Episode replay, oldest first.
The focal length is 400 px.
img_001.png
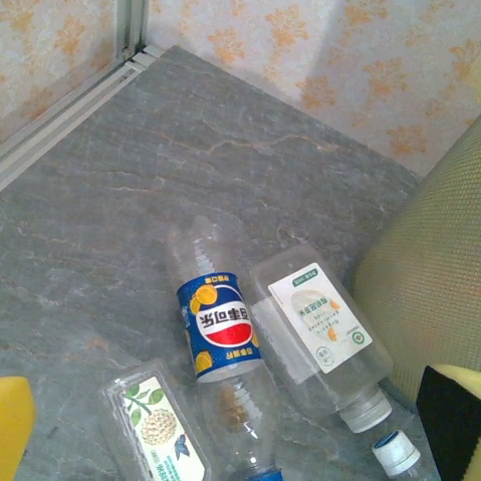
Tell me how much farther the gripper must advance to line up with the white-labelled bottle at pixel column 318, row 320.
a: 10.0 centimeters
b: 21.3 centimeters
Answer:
b
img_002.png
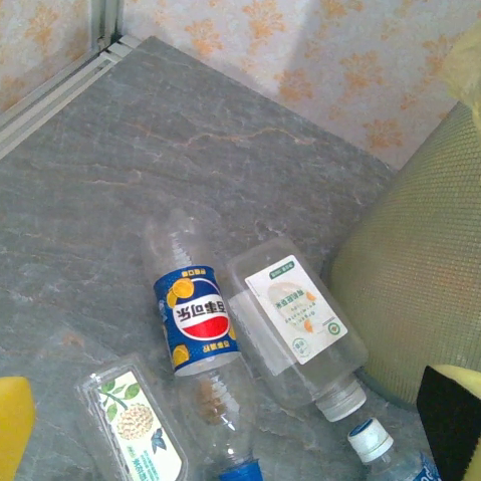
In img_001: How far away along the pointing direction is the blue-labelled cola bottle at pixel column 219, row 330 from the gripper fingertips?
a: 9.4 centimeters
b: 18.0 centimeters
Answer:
b
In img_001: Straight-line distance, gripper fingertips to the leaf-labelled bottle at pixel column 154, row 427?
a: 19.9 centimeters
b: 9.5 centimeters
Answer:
a
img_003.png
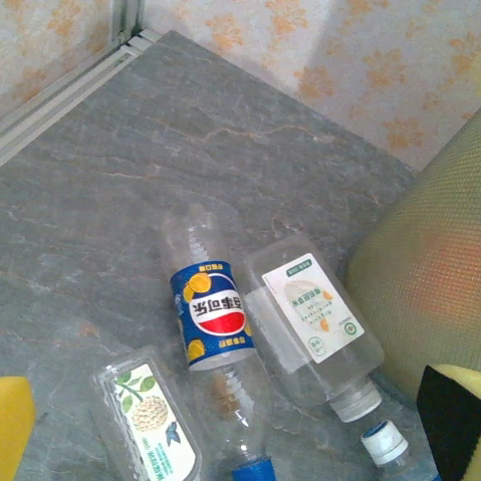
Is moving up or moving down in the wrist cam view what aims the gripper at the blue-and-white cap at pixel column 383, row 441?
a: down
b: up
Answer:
a
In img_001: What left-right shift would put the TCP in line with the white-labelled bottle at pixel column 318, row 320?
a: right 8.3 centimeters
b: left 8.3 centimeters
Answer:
a
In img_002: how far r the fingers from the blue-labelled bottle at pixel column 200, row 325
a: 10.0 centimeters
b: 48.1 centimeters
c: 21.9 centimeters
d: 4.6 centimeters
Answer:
c
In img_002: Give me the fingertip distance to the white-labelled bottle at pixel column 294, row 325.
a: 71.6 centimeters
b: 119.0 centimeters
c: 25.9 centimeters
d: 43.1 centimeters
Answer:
c
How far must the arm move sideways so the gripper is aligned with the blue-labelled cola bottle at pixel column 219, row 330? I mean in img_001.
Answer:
Left 0.4 centimeters.
